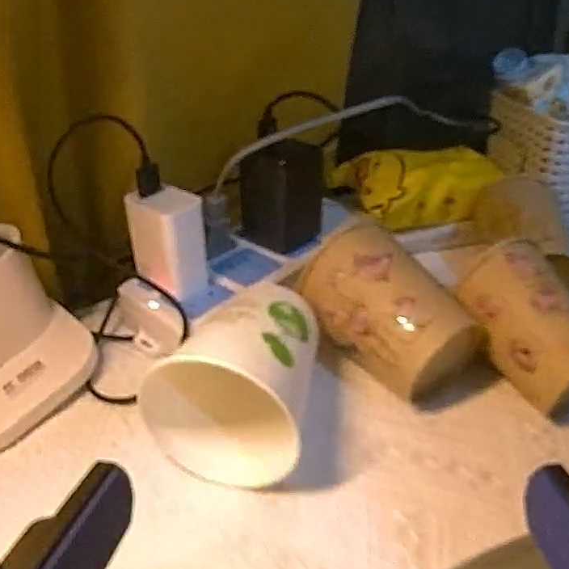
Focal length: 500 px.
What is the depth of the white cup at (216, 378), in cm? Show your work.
Actual span ≈ 6.4 cm
Endpoints: (152, 368), (307, 393)
Apparent span = √((307 - 152)² + (393 - 368)²) = 157 px
Distance from the camera = focal length × actual span / apparent span = 500 × 6.4 / 157 = 20.4 cm
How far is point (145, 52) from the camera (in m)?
0.232
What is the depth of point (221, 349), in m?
0.187
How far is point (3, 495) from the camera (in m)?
0.195
